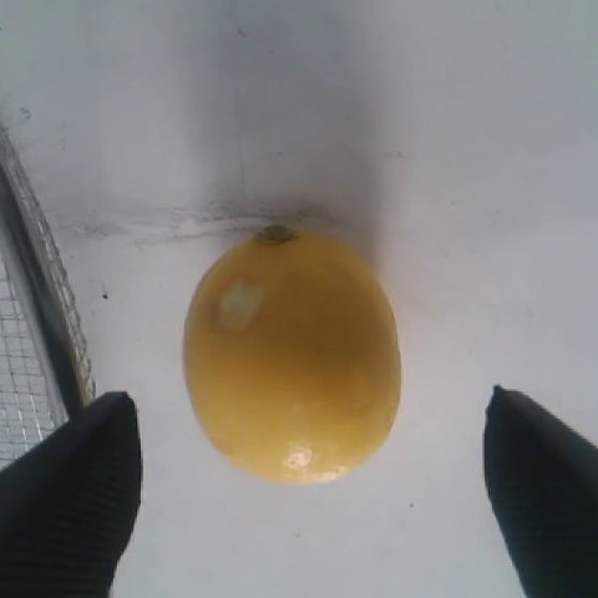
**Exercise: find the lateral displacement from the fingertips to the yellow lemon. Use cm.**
Left 0.4 centimetres.

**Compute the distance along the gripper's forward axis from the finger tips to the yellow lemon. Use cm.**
1.6 centimetres.

